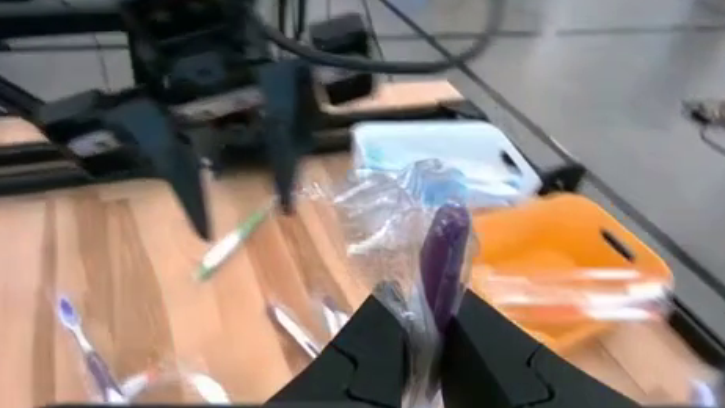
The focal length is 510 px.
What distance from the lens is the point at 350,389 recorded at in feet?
0.203

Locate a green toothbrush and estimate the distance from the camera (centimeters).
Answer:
(229, 250), 53.4 centimeters

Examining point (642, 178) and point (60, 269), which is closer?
point (60, 269)

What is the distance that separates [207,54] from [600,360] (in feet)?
1.465

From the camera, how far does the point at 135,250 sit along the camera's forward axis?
0.520 meters

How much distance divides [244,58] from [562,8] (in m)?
4.590

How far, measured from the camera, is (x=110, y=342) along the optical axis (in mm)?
434

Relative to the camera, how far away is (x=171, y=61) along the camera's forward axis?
27.1 cm

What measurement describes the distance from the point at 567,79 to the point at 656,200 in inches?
46.59

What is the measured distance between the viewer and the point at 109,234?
530 millimetres

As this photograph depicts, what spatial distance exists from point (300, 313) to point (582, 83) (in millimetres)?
3144

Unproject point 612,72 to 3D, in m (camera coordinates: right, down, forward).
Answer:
(1.653, -0.865, 3.336)

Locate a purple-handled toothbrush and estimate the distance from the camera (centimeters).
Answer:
(441,264), 9.1 centimeters

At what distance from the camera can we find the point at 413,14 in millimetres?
3665

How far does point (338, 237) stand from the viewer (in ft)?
1.886

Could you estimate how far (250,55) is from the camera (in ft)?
0.912

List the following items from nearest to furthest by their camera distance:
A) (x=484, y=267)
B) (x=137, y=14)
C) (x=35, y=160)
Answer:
(x=137, y=14)
(x=484, y=267)
(x=35, y=160)

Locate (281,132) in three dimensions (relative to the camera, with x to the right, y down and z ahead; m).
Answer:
(-0.041, -0.036, 0.261)

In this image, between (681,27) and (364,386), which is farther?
(681,27)
